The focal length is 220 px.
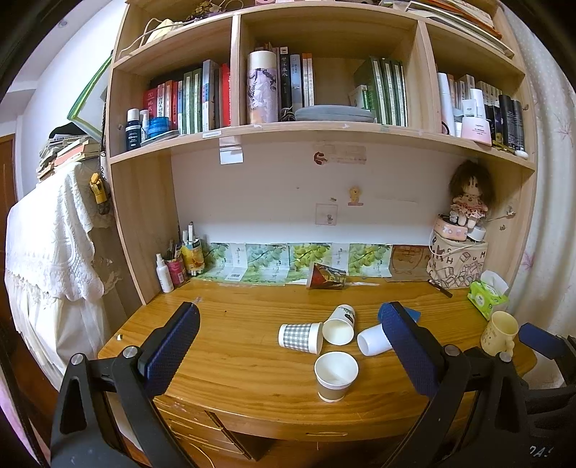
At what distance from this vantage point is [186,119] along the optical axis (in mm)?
477

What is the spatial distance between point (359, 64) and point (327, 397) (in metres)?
0.849

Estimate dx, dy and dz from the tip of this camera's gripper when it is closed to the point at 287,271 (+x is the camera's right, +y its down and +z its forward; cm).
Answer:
(-0.2, 7.0, 63.9)

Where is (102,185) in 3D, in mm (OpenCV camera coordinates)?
(-479, -143, 406)

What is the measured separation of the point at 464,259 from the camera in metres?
0.540

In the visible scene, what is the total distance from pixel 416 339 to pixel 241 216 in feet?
2.318

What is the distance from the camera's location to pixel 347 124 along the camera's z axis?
334 mm

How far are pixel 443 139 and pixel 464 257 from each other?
42.7 centimetres

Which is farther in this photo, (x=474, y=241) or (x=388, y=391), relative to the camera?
(x=474, y=241)

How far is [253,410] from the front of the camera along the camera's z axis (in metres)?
0.298

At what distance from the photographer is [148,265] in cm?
59.4

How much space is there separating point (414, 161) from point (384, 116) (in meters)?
0.242

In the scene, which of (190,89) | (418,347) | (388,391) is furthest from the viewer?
(190,89)

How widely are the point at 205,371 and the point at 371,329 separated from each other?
1.178ft

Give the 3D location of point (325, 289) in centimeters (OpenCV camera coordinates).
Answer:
(11.4, 14.8, 65.9)

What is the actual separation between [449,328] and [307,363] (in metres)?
0.381

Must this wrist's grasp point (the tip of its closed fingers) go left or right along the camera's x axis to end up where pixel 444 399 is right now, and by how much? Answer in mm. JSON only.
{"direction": "right", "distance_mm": 48}

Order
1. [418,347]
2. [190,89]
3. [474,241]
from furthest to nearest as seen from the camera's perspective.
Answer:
[474,241] > [190,89] > [418,347]

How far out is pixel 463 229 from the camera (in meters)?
0.542

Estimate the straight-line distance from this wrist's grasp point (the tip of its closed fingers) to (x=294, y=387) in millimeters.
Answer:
323

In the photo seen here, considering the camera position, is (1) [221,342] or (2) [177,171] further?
(2) [177,171]

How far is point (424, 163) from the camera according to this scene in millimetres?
589

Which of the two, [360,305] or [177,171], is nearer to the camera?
[360,305]

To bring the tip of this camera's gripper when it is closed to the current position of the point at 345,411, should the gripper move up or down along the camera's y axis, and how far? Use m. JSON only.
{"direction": "down", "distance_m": 0.258}

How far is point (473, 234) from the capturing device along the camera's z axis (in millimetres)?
534

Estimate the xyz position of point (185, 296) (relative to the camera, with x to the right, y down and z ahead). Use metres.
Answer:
(-0.324, 0.174, 0.632)

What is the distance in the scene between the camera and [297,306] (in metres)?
0.587
